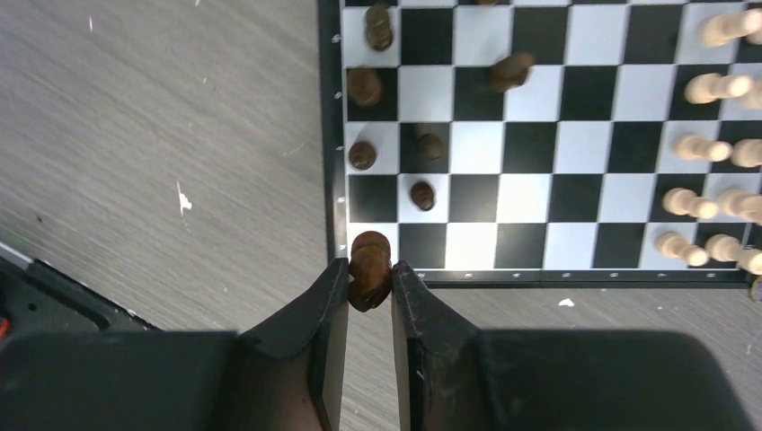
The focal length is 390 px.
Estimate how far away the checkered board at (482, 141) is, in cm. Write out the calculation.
True size ≈ 24.7 cm
Edge pixels: (325, 141), (736, 141)
Apparent size = 736 - 325 = 411 px
Distance = focal length × true size / apparent size = 390 × 24.7 / 411 = 23.4 cm
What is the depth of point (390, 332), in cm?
28.9
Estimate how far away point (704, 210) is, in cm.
21.6
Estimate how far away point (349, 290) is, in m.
0.13
